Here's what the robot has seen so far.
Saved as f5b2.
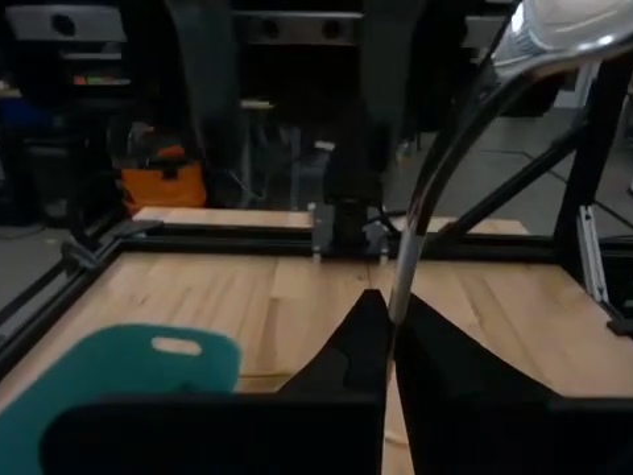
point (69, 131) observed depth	2712 mm
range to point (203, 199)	2733 mm
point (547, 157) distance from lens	634 mm
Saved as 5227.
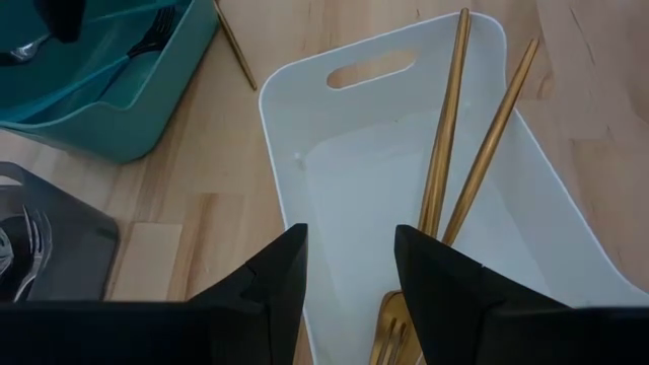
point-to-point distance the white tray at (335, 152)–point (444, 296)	185 mm
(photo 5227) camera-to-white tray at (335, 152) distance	250 mm
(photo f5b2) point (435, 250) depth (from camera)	705 mm
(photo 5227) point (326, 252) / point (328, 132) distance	87 mm
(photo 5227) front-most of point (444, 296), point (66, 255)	point (444, 296)
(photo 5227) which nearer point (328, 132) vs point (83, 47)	point (328, 132)
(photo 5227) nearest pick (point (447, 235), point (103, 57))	point (447, 235)
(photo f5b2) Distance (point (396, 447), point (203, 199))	2512 mm
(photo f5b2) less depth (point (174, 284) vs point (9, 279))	point (174, 284)
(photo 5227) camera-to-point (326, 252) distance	224 mm
